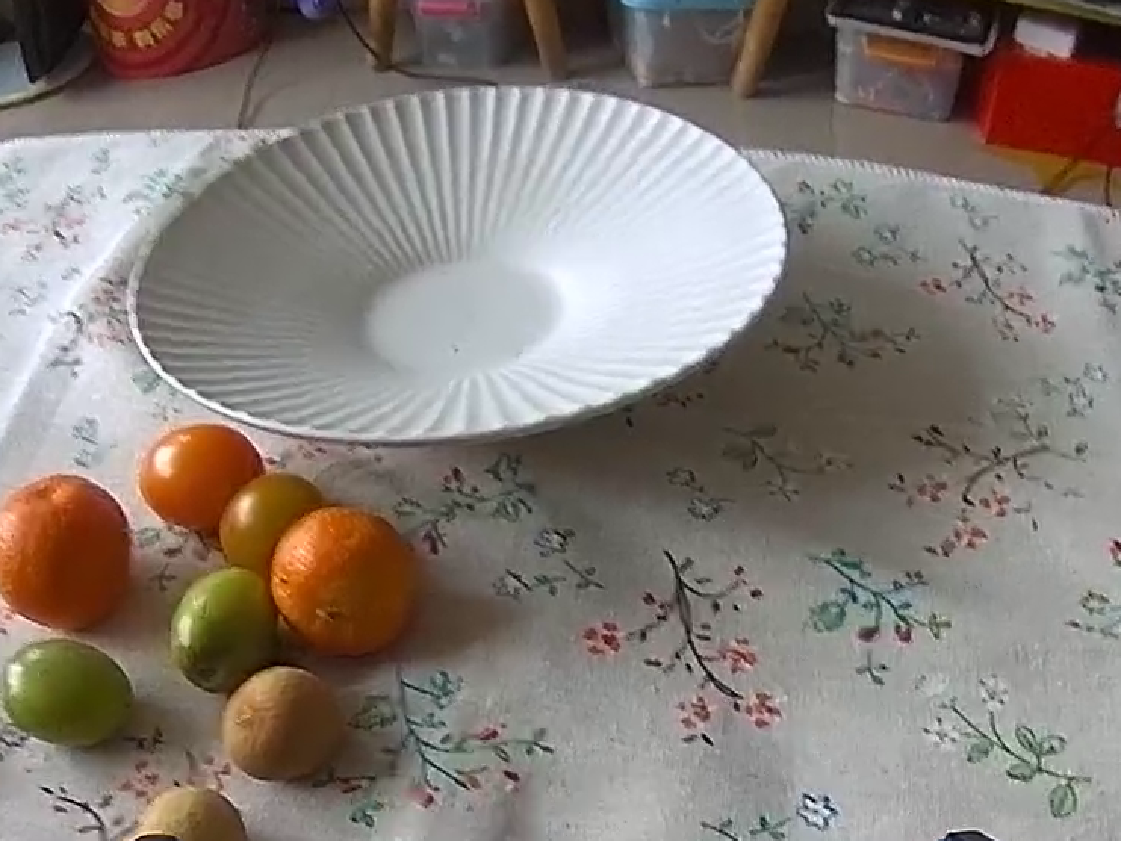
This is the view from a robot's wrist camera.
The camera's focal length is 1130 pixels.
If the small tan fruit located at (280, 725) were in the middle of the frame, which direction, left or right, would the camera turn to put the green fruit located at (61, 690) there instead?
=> left
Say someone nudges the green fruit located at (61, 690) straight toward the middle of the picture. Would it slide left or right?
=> right
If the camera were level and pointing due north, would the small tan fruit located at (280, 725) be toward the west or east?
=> west
